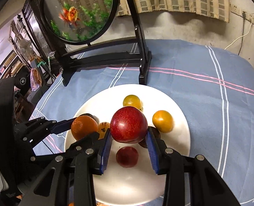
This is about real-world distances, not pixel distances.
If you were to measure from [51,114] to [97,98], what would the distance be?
0.220 meters

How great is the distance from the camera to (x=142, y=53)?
0.262m

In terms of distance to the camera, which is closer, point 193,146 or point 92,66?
point 193,146

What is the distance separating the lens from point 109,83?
322mm

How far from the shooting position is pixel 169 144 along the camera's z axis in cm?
16.9

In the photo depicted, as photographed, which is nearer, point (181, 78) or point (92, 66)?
point (181, 78)

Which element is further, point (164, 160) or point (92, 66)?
point (92, 66)

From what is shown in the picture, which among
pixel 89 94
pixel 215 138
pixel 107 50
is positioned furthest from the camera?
pixel 107 50

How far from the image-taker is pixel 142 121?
10.5cm

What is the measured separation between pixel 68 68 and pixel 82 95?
19.5 cm

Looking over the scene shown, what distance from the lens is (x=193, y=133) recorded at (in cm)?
16.8

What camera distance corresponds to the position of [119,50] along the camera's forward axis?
424 mm

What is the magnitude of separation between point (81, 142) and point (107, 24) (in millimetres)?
276

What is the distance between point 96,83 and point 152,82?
0.578 feet

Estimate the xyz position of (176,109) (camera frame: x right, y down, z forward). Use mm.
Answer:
(92, 12, 184)

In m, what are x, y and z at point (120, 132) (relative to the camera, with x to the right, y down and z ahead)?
(-0.006, 0.028, 0.098)

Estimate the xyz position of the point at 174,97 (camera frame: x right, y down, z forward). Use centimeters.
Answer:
(10.7, -1.2, 22.3)

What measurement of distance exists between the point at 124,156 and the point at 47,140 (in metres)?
0.283

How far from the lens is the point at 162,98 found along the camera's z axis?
208 millimetres

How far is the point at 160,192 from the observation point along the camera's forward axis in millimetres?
112

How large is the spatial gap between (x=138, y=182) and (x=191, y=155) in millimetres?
105

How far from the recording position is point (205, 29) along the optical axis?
1.645 feet

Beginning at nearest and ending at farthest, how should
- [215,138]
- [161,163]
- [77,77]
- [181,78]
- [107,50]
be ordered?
1. [161,163]
2. [215,138]
3. [181,78]
4. [77,77]
5. [107,50]
